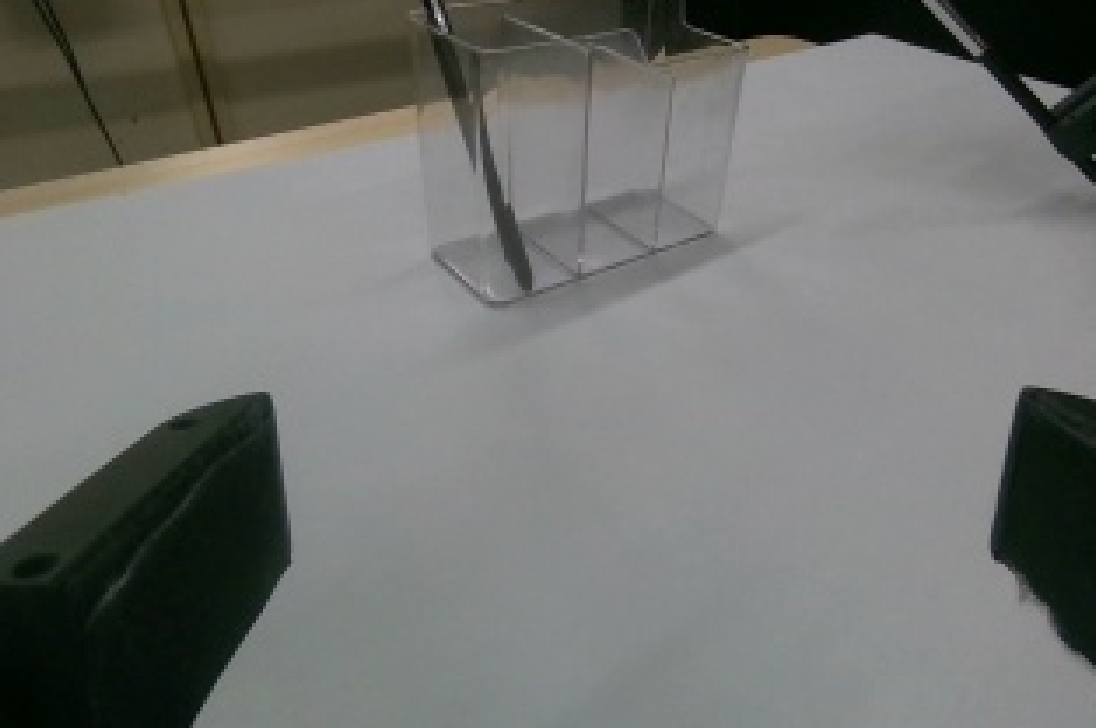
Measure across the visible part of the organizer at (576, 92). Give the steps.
Real span ≈ 13.3 cm
Edge pixels: (420, 161), (733, 122)
Span in the image = √((733 − 420)² + (161 − 122)²) = 315 px
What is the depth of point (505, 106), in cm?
25.9
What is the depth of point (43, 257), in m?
0.332
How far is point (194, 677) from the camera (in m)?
0.069
